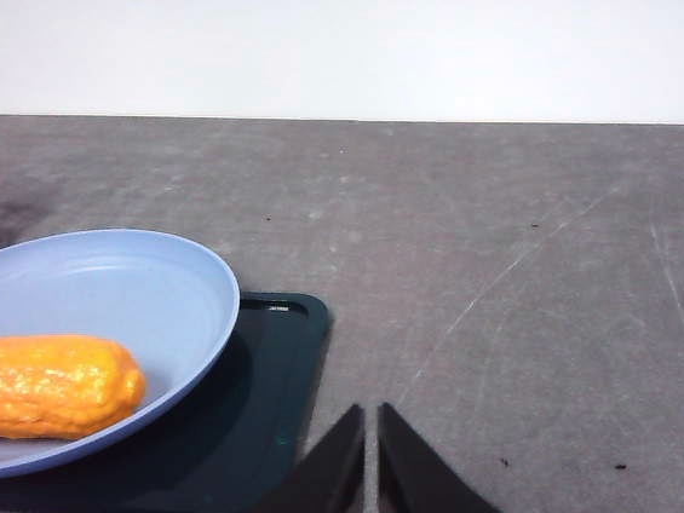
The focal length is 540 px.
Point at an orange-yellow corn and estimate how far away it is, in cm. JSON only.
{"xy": [51, 385], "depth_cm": 24.3}
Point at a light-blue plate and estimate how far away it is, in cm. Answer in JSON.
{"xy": [154, 284], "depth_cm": 36.8}
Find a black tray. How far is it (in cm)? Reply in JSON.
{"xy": [256, 413], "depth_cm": 28.1}
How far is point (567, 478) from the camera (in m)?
0.251
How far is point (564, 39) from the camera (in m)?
0.649
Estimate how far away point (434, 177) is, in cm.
56.0
